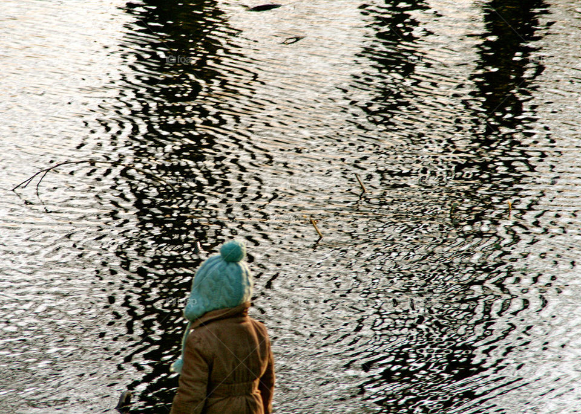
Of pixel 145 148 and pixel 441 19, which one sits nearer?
pixel 145 148

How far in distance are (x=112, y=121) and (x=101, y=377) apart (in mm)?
9069

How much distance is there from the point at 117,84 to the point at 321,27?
7.49m

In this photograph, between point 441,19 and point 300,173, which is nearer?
point 300,173

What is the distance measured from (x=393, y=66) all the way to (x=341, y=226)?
9617mm

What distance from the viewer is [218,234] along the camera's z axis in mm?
13555

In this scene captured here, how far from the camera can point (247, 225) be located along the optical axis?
551 inches

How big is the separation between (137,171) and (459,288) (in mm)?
4974

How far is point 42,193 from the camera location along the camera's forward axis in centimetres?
1456

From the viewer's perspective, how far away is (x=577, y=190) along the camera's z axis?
16.2 m

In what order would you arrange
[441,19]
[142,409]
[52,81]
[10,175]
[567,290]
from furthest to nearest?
[441,19] → [52,81] → [10,175] → [567,290] → [142,409]

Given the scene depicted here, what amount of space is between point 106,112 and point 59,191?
420 cm

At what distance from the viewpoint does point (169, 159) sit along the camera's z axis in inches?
653

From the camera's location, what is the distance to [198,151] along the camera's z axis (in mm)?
17109

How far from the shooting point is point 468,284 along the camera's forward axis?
12.6 metres

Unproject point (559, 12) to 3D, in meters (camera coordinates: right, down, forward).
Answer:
(6.16, -4.45, 30.37)

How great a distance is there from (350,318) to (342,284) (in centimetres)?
100

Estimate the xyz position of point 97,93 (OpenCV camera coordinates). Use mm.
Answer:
(-2890, -1691, 19828)

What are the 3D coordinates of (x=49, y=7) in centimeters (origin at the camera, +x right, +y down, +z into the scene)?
(-481, -399, 2648)

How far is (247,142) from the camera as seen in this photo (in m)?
17.7

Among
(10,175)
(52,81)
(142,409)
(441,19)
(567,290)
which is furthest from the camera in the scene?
(441,19)

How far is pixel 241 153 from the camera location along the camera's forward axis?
17.1 metres

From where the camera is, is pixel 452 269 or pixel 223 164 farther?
pixel 223 164
